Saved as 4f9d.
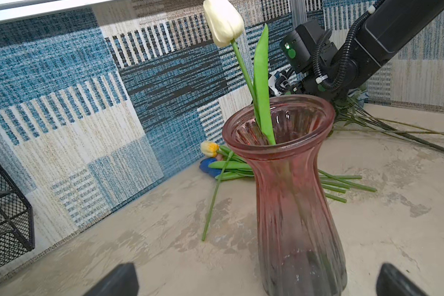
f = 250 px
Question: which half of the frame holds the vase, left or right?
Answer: right

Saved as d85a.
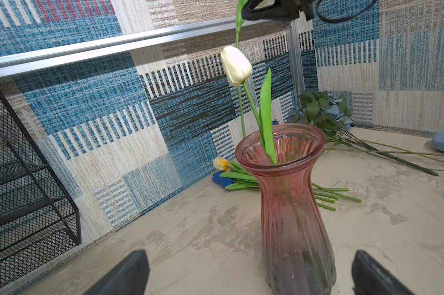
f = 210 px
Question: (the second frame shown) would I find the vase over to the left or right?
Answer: right

